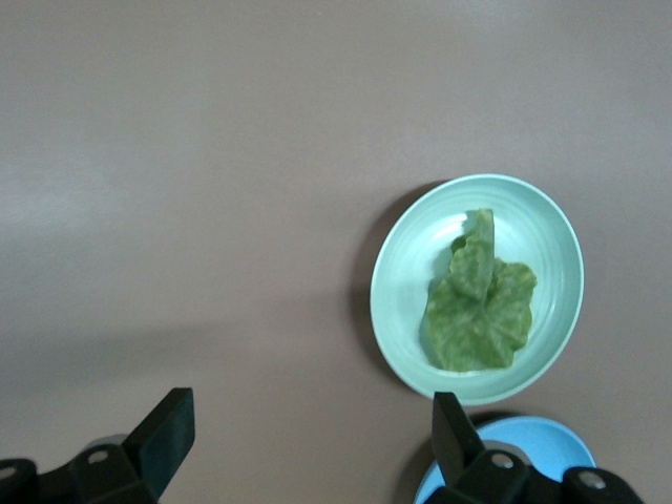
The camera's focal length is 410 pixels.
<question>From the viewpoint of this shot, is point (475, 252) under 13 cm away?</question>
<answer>no</answer>
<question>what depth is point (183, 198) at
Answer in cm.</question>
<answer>30.8 cm</answer>
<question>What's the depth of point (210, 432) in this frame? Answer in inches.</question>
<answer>13.1 in</answer>
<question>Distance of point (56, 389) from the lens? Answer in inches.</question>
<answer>12.0 in</answer>
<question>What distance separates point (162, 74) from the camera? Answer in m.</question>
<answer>0.294 m</answer>
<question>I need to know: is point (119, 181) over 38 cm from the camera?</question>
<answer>no</answer>
